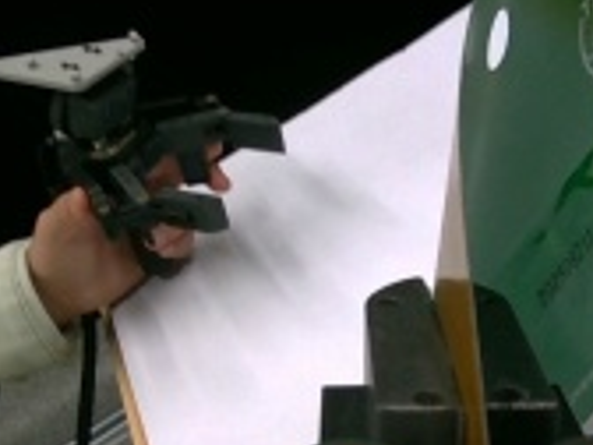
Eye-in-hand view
Query: Estimate how far from the lens the point at x=584, y=157 is. Use millimeters. Just the number.
Result: 120
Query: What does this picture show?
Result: A hand grips a black two-fingered device over a white surface, while dark gripper jaws in the foreground hold a green, package-like item.
Query: Tell me the distance from the viewpoint to the pouch near x=580, y=164. Use millimeters. Just the number.
Result: 120
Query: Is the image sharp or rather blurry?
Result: It is rather blurry, with soft detail.
Query: Between the point at x=552, y=337 and the point at x=245, y=90, which is nearer the lens?
Result: point at x=552, y=337
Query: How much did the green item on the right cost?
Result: The photo doesn't show its price, so I can't tell.
Query: Estimate depth: the point at x=266, y=333. Use millimeters. Just the number.
Result: 473
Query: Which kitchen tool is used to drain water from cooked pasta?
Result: A colander is used to drain cooked pasta.
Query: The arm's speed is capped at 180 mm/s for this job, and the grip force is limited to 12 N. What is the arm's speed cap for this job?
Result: 180 mm/s
